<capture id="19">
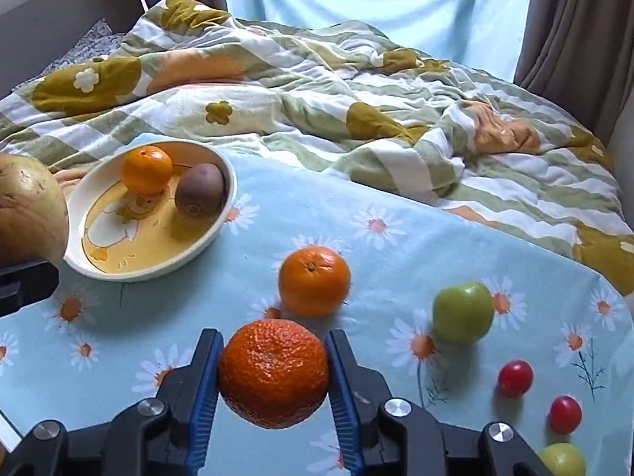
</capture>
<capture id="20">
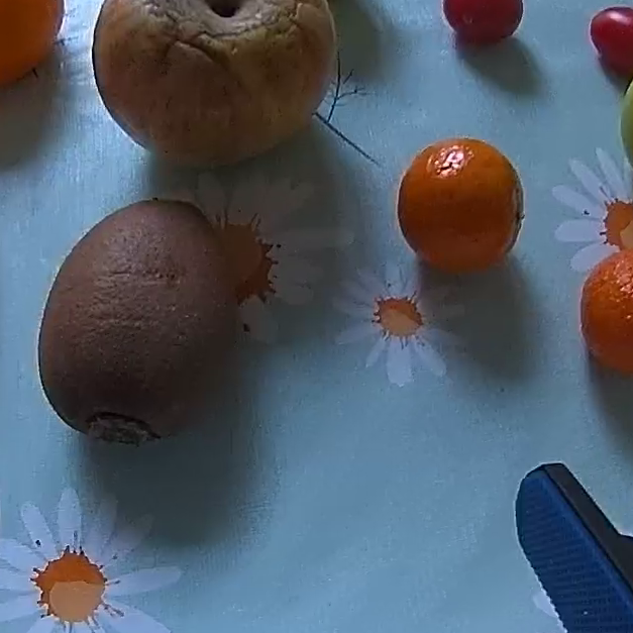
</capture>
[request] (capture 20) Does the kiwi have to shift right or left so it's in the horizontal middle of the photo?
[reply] Right
